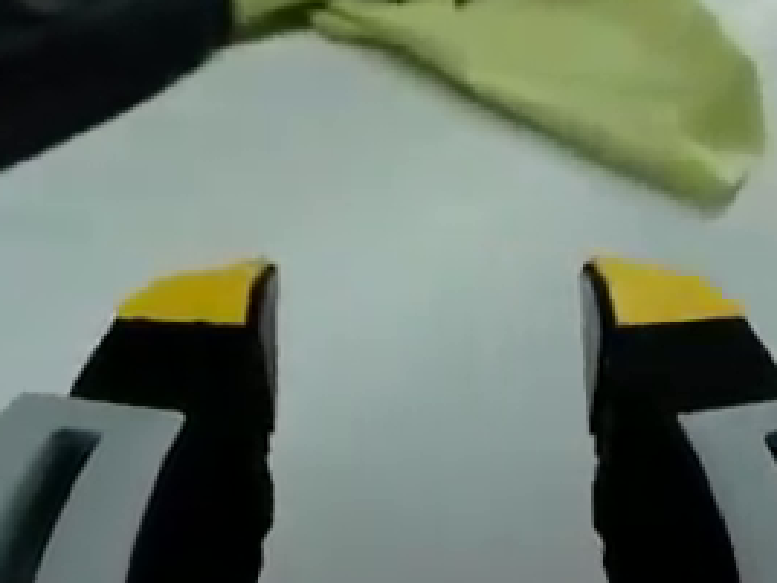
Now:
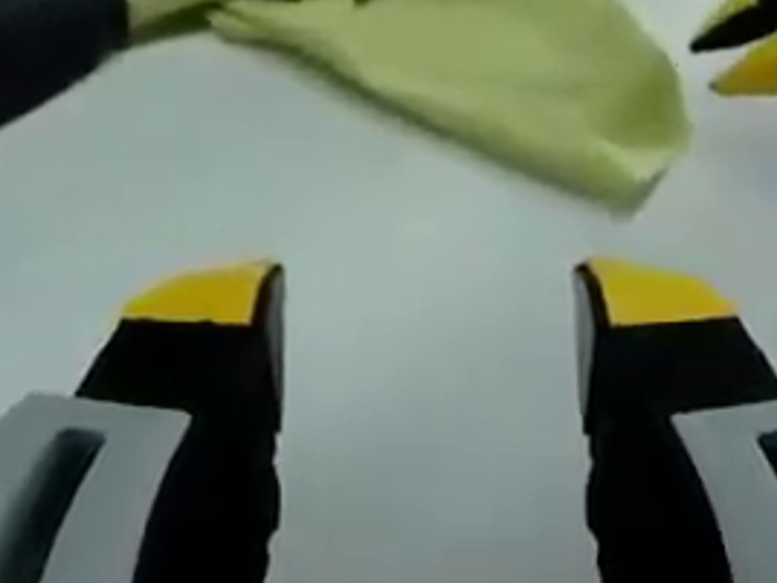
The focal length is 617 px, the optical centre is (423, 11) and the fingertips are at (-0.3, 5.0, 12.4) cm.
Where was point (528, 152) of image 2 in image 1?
[624, 153]
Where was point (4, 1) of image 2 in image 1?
out of view
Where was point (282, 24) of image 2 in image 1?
[385, 23]
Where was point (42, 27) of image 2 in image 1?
[143, 22]
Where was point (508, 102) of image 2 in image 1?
[606, 105]
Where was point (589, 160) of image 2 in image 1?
[681, 162]
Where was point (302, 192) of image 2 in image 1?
[411, 190]
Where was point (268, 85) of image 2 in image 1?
[373, 84]
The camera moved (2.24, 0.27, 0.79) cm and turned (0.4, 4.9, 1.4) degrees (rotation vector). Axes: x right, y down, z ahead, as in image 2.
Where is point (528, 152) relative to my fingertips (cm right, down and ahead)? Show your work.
Match in image 1: (624, 153)
Lens distortion: too large to triangulate
Depth by eye: about 24.7 cm
Right of the camera: about 4.3 cm
Down from the camera: about 5.8 cm
From the fingertips = (right, down, depth) - fingertips = (4.3, 5.8, 24.7) - (-0.3, 5.0, 12.4) = (4.6, 0.8, 12.3) cm
Would the fingertips close on that exact spot? no
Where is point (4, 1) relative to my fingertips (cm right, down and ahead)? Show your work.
Match in image 1: out of view, so can't triangulate
Depth by eye: about 22.8 cm
Right of the camera: about -18.6 cm
Down from the camera: about -0.4 cm
From the fingertips = (right, down, depth) - fingertips = (-18.6, -0.4, 22.8) - (-0.3, 5.0, 12.4) = (-18.3, -5.4, 10.4) cm
Would the fingertips close on that exact spot? no
